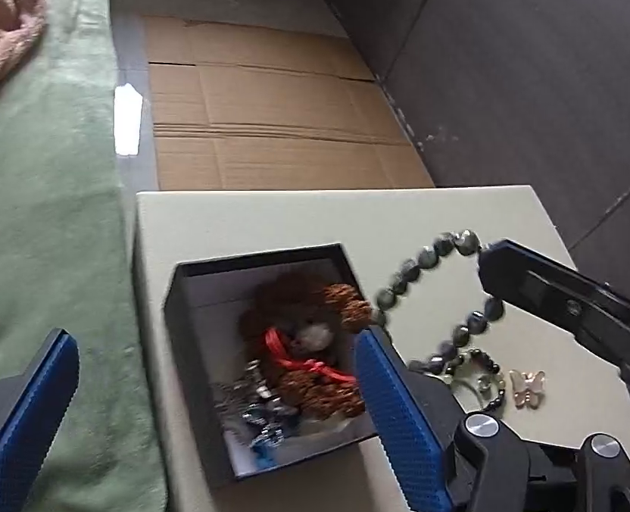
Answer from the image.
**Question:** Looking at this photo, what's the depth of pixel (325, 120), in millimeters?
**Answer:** 1184

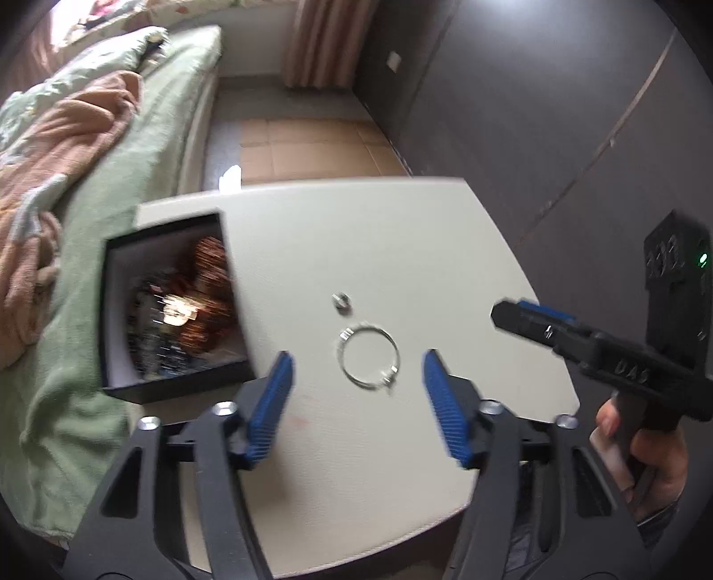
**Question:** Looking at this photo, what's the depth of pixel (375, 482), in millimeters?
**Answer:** 170

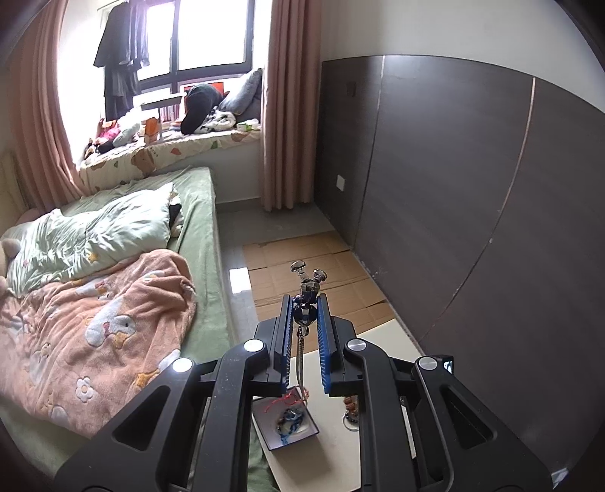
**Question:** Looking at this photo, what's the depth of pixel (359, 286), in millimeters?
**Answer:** 1315

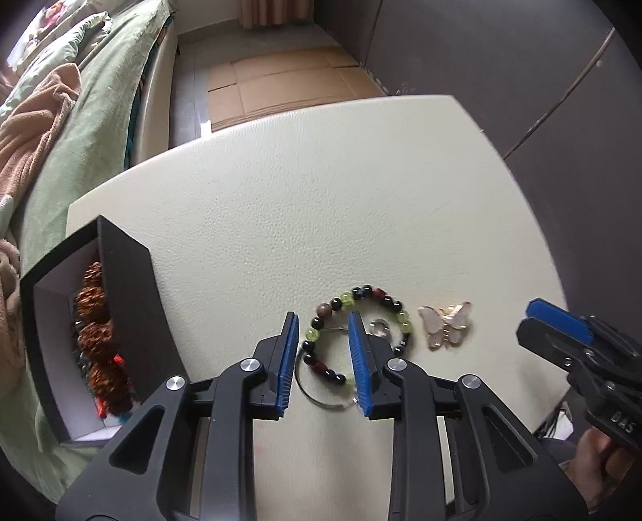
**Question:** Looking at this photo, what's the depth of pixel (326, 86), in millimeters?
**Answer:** 820

